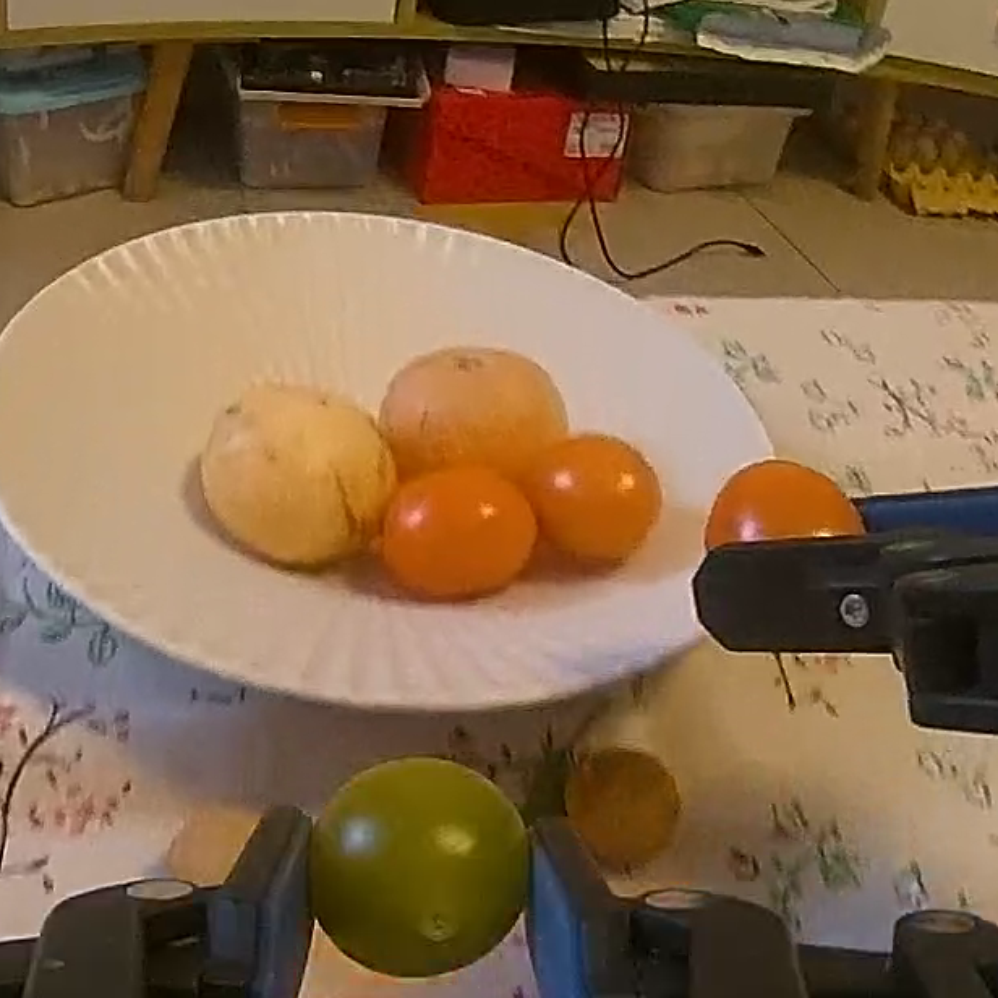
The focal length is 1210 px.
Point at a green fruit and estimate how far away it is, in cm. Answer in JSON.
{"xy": [420, 862], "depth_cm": 14.1}
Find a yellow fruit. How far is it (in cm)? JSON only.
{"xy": [493, 410], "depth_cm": 31.4}
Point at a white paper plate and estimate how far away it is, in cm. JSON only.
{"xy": [106, 388], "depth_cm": 32.5}
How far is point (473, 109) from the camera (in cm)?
114.8
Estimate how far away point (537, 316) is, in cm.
37.8
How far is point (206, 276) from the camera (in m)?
0.364
